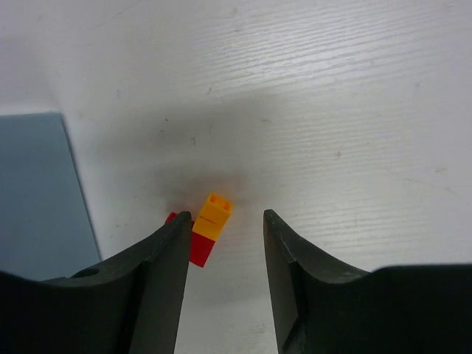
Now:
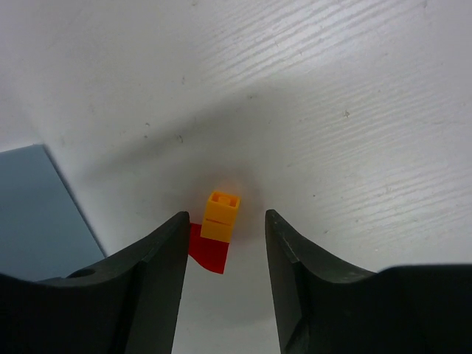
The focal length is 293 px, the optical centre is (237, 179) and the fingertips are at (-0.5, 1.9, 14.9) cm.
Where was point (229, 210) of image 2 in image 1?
[223, 212]
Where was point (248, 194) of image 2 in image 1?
[240, 201]
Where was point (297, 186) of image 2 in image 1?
[284, 204]
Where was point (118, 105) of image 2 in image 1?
[143, 96]
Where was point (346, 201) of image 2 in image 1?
[321, 226]
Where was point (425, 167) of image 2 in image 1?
[389, 212]
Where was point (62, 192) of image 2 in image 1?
[68, 165]
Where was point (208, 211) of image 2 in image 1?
[204, 210]
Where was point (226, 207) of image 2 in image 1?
[220, 210]
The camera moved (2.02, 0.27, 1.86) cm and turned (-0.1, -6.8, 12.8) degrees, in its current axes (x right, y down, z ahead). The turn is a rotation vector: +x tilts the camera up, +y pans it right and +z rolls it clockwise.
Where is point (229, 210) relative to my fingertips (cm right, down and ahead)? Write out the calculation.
Match in image 1: (223, 212)
Lens distortion: small
Without the rotation = (223, 212) rotated by (0.1, 6.8, -12.8) degrees = (265, 210)
Shift in x = 265 − 229 = 36 px
Pixels from centre = 265 − 237 = 28 px
Depth = (focal length × move right − pixels from centre × move ahead) / shift = (293 × 2.02 − 28 × 1.86) / 36 = (591.86 − 52.08) / 36 = 539.78 / 36 = 15.0 cm
Right of the camera = (x − centre x) × depth / focal length = (229 − 237) × 15.0 / 293 = -0.4 cm
Down from the camera = (y − centre y) × depth / focal length = (210 − 179) × 15.0 / 293 = 1.6 cm
From the fingertips = (right, down, depth) − fingertips = (-0.4, 1.6, 15.0) − (-0.5, 1.9, 14.9) = (0.1, -0.3, 0.1) cm
Would closing now pinch that exact spot? yes
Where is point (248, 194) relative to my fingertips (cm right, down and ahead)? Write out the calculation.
Match in image 1: (240, 201)
Lens distortion: small
Without the rotation = (240, 201) rotated by (0.1, 6.8, -12.8) degrees = (280, 196)
Shift in x = 280 − 248 = 32 px
Pixels from centre = 280 − 237 = 43 px
Depth = (focal length × move right − pixels from centre × move ahead) / shift = (293 × 2.02 − 43 × 1.86) / 32 = (591.86 − 79.98) / 32 = 511.88 / 32 = 16.0 cm
Right of the camera = (x − centre x) × depth / focal length = (248 − 237) × 16.0 / 293 = 0.6 cm
Down from the camera = (y − centre y) × depth / focal length = (194 − 179) × 16.0 / 293 = 0.8 cm
From the fingertips = (right, down, depth) − fingertips = (0.6, 0.8, 16.0) − (-0.5, 1.9, 14.9) = (1.1, -1.1, 1.1) cm
Would closing now pinch that exact spot? no
